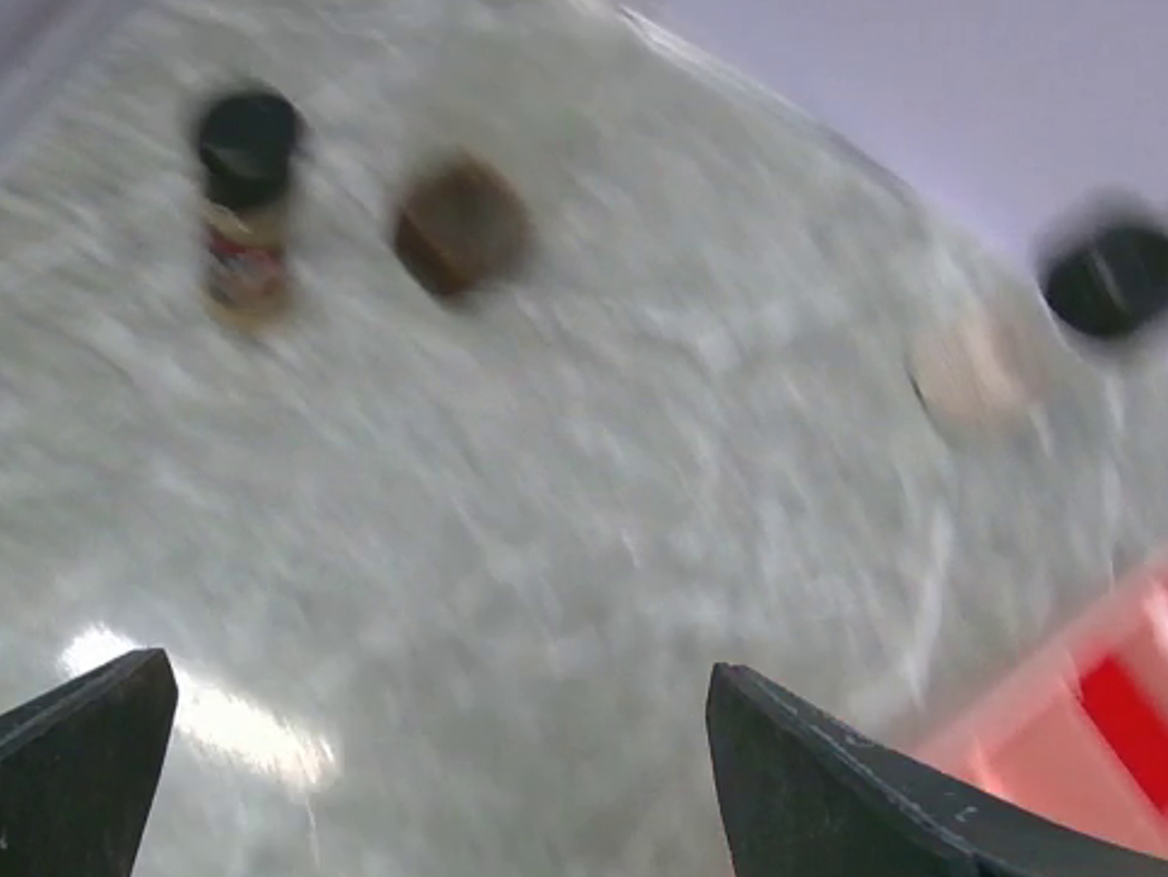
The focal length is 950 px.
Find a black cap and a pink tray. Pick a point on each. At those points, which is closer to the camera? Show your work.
Black cap: at (251, 126), depth ~ 31.9 cm
Pink tray: at (1166, 796), depth ~ 38.8 cm
Comparison: 31.9 < 38.8
Closer: black cap
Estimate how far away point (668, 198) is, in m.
0.49
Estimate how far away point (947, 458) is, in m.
0.48
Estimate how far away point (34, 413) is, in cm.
38.0
